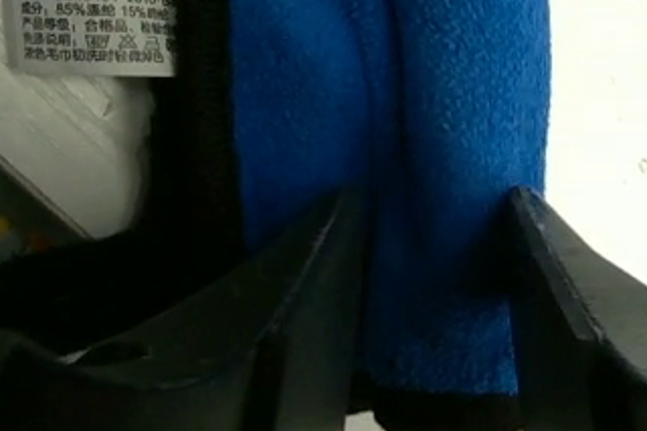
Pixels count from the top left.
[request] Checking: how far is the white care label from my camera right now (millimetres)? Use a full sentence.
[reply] From the lens, the white care label is about 131 millimeters away.
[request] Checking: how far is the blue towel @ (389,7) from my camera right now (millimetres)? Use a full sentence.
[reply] From the lens, the blue towel is about 140 millimeters away.
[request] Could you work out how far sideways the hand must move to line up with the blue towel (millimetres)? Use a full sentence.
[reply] The left/right displacement of the blue towel relative to the tool tip is 7 millimeters to the left.
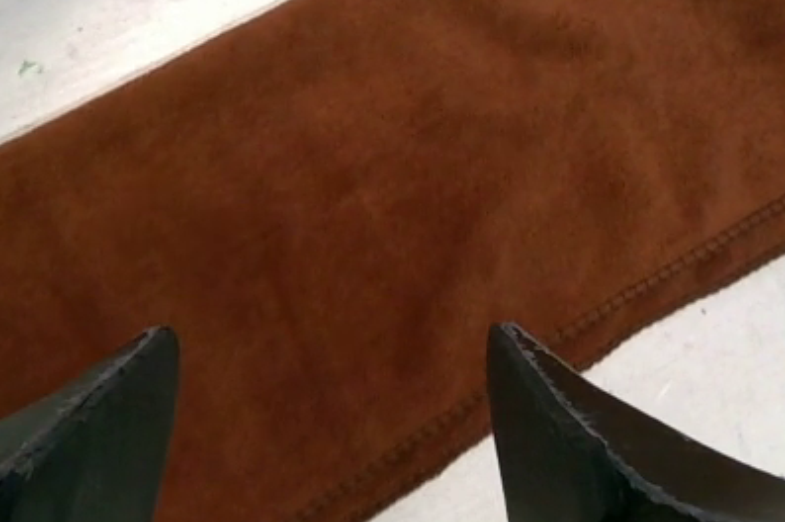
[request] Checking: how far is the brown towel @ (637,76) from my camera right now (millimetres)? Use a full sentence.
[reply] From the lens, the brown towel is about 260 millimeters away.
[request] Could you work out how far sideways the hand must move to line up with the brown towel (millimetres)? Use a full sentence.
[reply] The left/right displacement of the brown towel relative to the tool tip is 97 millimeters to the right.
